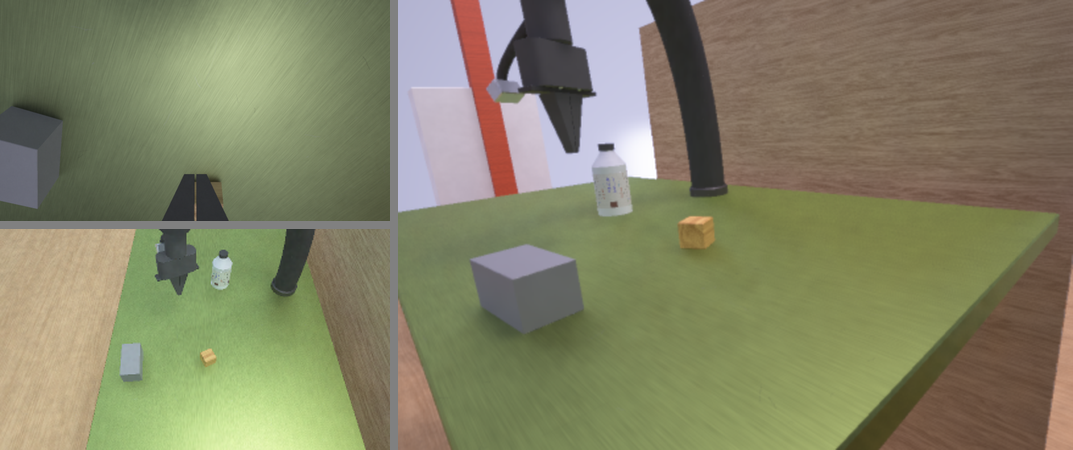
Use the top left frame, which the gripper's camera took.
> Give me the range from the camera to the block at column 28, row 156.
8.8 in
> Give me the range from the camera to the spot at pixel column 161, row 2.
7.5 in
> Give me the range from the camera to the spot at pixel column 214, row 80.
9.0 in
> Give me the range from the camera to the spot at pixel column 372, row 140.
10.5 in
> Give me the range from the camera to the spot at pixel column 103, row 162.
11.6 in
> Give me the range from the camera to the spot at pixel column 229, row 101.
9.5 in
